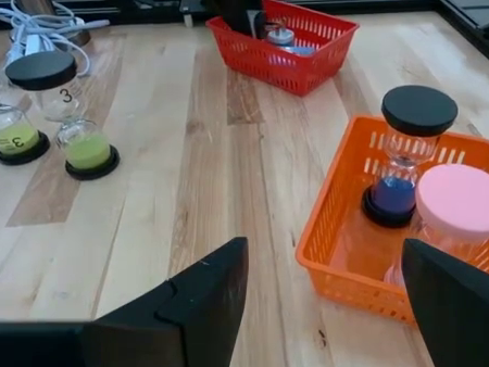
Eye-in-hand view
[request] To push the pink-capped cylinder at (x=462, y=214) off the farther of the photo's left and right edges, which side of it do I poke, left or right?
[reply] right
[request] Which of the gripper's sides, left or right, faces the pink-capped cylinder at (x=462, y=214) from the wrist camera's view?
[reply] right
